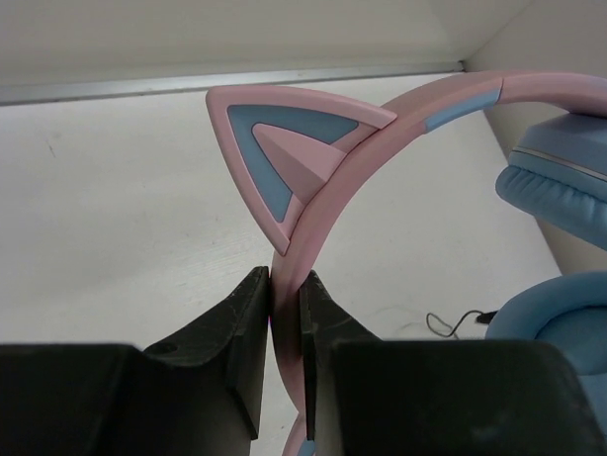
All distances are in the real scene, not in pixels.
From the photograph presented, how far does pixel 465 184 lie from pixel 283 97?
2.365 ft

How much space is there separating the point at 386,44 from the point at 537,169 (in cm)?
64.9

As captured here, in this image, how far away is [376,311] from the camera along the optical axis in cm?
58.5

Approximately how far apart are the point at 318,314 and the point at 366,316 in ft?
1.646

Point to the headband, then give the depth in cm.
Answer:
(328,179), 11.7 cm

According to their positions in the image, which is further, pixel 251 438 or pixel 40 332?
pixel 40 332

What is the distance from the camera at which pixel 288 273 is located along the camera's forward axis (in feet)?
0.402

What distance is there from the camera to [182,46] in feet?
1.749

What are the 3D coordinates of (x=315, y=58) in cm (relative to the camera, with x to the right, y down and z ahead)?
(2.1, -29.1, 66.9)

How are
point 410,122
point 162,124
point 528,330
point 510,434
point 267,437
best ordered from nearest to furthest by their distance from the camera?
point 510,434 → point 410,122 → point 528,330 → point 267,437 → point 162,124

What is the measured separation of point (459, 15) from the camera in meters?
0.695

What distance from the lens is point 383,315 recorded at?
587 millimetres

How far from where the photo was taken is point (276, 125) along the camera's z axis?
111 millimetres

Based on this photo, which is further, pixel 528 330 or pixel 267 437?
pixel 267 437

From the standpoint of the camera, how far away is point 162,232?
0.498 meters

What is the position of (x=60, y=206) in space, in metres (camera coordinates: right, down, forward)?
(-0.291, -0.026, 0.462)

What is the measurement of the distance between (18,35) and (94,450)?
54.6 cm

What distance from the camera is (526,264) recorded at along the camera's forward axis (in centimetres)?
74.9
